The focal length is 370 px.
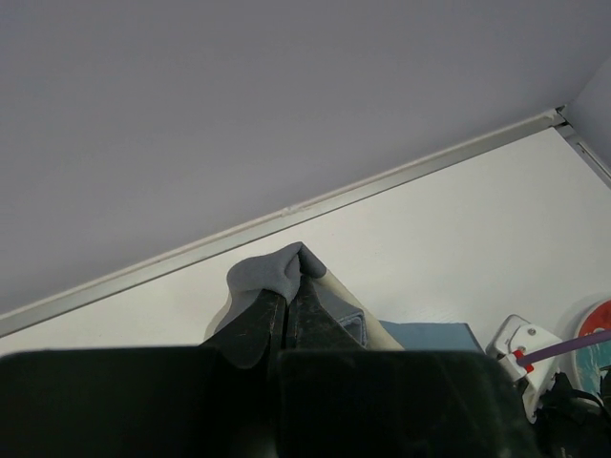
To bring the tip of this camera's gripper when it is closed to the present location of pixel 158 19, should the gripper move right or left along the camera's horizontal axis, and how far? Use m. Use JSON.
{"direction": "left", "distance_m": 0.106}

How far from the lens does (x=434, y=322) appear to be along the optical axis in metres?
0.505

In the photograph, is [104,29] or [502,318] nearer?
[104,29]

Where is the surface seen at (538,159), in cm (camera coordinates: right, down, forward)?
(39.2, -12.7, 62.8)

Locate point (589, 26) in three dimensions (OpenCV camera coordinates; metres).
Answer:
(0.387, -0.287, 0.510)

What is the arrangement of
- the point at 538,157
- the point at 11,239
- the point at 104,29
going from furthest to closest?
the point at 538,157 → the point at 11,239 → the point at 104,29

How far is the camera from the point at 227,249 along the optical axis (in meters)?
0.558

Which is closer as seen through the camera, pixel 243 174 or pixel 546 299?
pixel 243 174

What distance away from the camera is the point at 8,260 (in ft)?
1.428

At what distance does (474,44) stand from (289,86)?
24.1 cm

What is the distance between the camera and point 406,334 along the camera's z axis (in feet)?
1.628

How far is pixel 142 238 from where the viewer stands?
0.508 metres

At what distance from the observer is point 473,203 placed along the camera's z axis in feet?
1.934

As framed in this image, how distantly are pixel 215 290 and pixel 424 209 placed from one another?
34.0cm

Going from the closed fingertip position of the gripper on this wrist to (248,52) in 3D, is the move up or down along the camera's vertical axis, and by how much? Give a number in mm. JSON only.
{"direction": "up", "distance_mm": 178}

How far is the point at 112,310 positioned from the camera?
1.694ft

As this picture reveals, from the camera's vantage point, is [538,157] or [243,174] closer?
[243,174]

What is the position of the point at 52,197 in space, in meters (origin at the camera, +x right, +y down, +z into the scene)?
(-0.263, -0.038, 0.381)

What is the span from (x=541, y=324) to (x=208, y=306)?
45.8 cm

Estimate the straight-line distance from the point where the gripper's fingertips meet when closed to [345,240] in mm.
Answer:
416

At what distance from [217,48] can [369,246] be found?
34.2cm

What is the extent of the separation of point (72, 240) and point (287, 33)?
350mm

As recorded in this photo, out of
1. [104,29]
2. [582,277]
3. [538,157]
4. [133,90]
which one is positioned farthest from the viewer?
[538,157]

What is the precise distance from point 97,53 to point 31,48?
0.040 m

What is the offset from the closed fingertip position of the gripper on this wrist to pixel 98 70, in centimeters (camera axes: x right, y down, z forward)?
(-15.8, -14.5, 13.9)

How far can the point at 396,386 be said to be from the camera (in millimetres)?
32

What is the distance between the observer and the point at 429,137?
1.948ft
